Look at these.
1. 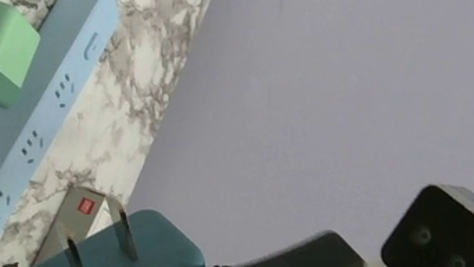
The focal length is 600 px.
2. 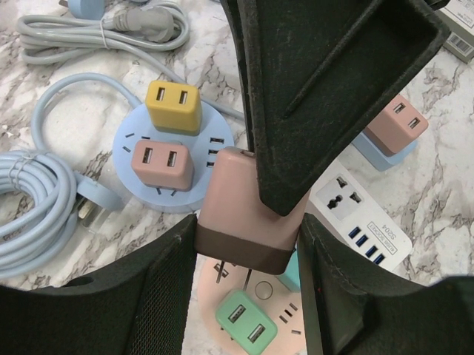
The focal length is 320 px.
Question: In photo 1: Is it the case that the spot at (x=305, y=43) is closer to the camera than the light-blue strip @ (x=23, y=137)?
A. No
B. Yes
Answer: A

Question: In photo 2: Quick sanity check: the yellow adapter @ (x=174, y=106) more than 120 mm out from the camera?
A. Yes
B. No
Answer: A

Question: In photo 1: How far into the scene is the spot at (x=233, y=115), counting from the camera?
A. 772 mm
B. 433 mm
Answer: A

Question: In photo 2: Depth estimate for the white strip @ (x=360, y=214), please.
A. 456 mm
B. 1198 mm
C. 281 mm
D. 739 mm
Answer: C

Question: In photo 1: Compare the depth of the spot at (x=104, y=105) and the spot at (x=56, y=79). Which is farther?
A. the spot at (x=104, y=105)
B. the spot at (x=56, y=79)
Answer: A

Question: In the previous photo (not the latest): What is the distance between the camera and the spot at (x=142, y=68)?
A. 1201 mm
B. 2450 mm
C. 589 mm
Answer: C

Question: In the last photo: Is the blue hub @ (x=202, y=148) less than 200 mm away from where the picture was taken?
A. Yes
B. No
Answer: B

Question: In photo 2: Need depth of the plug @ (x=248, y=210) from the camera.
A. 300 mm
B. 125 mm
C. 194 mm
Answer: B

